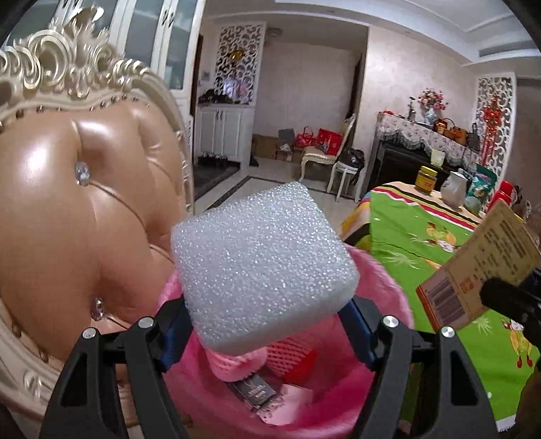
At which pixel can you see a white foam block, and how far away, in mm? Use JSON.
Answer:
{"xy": [263, 264], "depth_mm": 81}

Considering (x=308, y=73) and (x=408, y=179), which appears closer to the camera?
(x=408, y=179)

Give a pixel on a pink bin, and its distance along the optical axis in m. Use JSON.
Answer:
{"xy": [385, 296], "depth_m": 0.198}

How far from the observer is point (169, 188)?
0.30 meters

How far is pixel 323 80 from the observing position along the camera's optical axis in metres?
3.18

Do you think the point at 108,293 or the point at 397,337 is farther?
the point at 108,293

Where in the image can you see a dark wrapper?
(256, 393)

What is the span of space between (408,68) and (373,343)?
10.766 feet

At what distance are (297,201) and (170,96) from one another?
418 mm

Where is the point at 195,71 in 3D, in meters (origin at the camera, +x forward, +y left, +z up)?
(2.438, 1.078, 2.161)

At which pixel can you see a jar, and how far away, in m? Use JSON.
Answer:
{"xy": [427, 179], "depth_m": 0.725}

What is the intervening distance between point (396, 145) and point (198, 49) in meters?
2.98

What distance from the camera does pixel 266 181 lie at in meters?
2.86

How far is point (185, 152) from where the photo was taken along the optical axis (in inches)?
17.53

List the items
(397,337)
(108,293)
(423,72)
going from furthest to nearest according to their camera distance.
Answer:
1. (423,72)
2. (108,293)
3. (397,337)

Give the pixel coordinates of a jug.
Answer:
(453, 191)

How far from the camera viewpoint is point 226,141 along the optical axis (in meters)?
3.03

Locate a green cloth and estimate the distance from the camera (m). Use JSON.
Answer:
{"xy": [442, 258], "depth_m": 0.325}

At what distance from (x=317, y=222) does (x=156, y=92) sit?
16.52 inches

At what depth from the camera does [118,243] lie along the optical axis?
0.563ft

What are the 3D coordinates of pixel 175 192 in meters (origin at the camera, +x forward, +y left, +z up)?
(0.332, 0.158, 0.046)

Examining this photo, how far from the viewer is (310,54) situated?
3.02 m

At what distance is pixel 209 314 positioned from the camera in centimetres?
6.9
